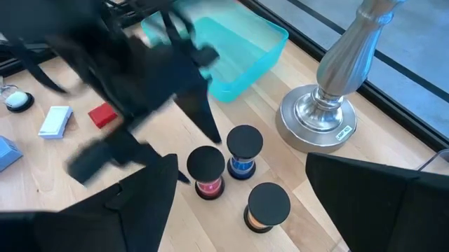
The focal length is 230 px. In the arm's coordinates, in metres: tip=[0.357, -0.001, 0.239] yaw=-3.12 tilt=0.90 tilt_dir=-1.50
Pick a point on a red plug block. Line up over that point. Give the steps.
Red plug block: at (102, 115)
Spot straight below the gripper: (240, 229)
Offset right in the picture ~ -0.246 m
Offset up in the picture ~ 0.187 m
Picture right, in the arm's axes = (cos(yaw), sin(yaw)) = (cos(-3.12), sin(-3.12)) = (-1.000, -0.022)
Picture up, in the arm's axes = (-sin(yaw), cos(yaw)) = (0.022, -1.000)
Move = offset right * picture right + offset up * picture up = -0.246 * (-1.000, -0.022) + 0.187 * (0.022, -1.000) = (0.250, -0.182) m
Target = tip + move = (0.357, -0.001) + (0.250, -0.182) = (0.607, -0.183) m
Distance to move = sqrt(0.250**2 + (-0.182)**2) = 0.309 m
Lined up to begin with (within 0.02 m)? 0.309 >= 0.02, so no
